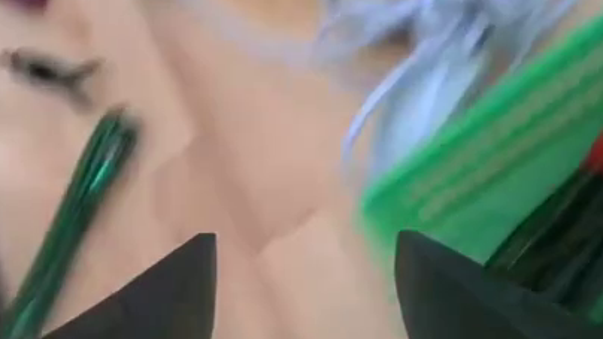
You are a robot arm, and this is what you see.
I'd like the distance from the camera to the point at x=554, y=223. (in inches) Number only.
6.5
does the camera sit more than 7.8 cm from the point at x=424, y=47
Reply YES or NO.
YES
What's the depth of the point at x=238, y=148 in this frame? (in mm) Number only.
268
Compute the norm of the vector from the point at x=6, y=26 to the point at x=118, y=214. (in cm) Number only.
22.7
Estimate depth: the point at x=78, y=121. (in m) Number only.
0.330
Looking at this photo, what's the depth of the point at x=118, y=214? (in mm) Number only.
296
